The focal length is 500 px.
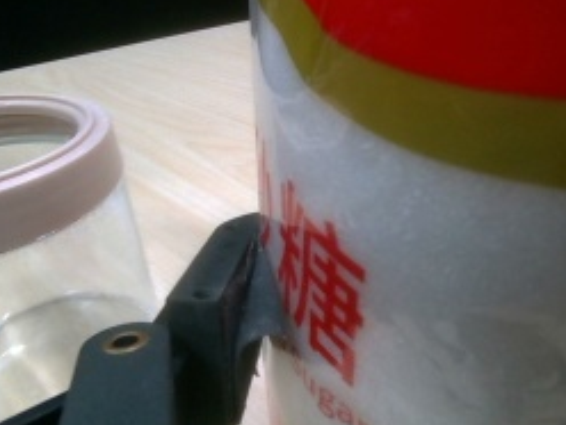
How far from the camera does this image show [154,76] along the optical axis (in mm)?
504

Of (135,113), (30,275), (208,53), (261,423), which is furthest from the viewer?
(208,53)

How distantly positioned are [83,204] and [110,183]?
1.3 cm

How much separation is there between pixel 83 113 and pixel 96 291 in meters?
0.057

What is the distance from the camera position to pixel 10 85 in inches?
19.86

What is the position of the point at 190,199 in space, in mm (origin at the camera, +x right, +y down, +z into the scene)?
(-53, -7, 301)

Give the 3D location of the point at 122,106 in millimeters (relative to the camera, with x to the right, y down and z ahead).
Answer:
(-134, -90, 441)

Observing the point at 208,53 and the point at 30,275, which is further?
the point at 208,53

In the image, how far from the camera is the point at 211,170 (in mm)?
331

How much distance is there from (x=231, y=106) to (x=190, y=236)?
18.6 centimetres

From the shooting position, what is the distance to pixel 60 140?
170mm

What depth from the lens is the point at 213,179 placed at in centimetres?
32.0

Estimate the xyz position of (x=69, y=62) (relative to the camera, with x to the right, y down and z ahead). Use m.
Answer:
(-0.224, -0.159, 0.560)

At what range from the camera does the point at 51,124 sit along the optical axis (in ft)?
0.564

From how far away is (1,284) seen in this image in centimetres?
13.7

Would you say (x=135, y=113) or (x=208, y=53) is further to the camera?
(x=208, y=53)

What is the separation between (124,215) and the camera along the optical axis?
16.6 cm

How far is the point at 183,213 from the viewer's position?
11.36 inches

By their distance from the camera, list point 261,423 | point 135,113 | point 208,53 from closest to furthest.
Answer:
point 261,423 → point 135,113 → point 208,53

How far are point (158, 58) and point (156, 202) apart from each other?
30.9cm

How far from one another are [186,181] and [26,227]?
0.630 ft

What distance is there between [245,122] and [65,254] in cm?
26.7
